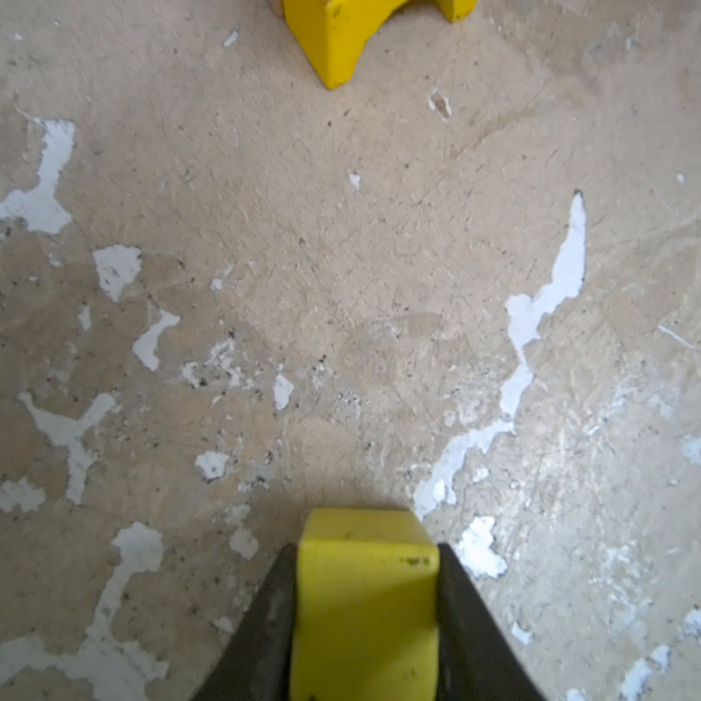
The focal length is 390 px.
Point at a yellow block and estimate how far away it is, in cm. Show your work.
Pixel: (368, 561)
Edges: (297, 604), (435, 607)
Size in pixels = √((435 − 297)² + (607 − 604)²) = 138 px
Real size ≈ 2.8 cm
Distance from the camera = focal length × real size ÷ size in pixels = 390 × 2.8 ÷ 138 = 7.9 cm
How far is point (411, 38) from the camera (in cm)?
13.2
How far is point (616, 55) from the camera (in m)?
0.137
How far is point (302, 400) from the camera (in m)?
0.114
